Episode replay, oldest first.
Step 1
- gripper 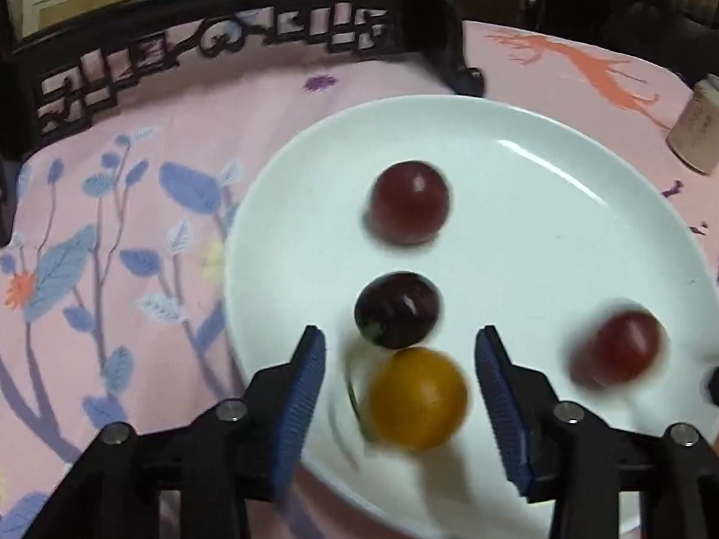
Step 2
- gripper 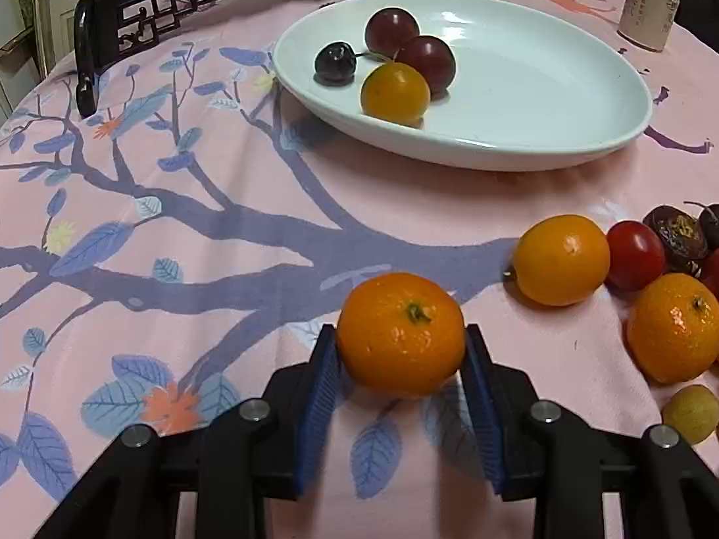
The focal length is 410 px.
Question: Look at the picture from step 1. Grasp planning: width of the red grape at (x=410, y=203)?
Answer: To grasp the red grape at (x=410, y=203), the gripper must open about 1.5 inches.

